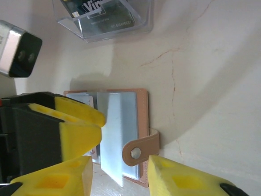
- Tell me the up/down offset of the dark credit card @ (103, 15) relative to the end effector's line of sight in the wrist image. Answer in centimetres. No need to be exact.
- 7 cm up in the tool frame.
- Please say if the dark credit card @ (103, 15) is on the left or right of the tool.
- Pretty sure it's left.
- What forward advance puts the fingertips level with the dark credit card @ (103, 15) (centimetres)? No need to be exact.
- 13 cm more.
